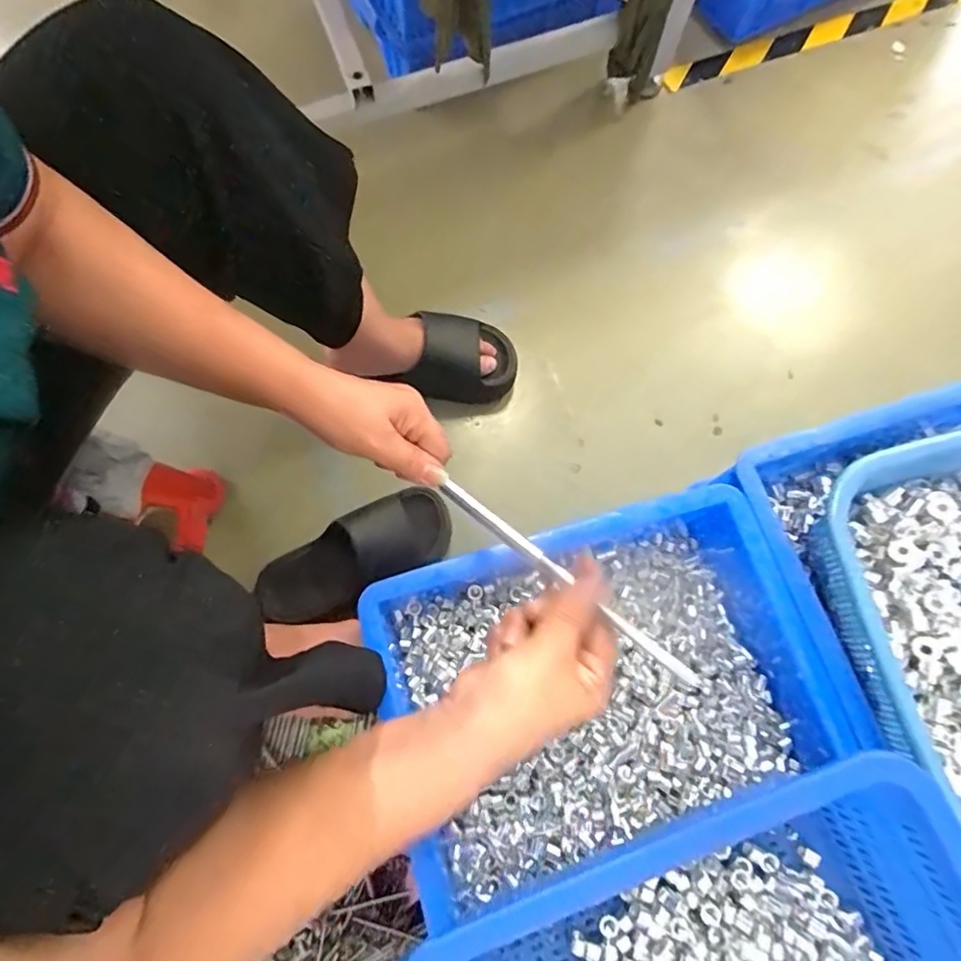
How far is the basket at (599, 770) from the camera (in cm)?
43.3
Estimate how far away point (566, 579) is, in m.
0.35
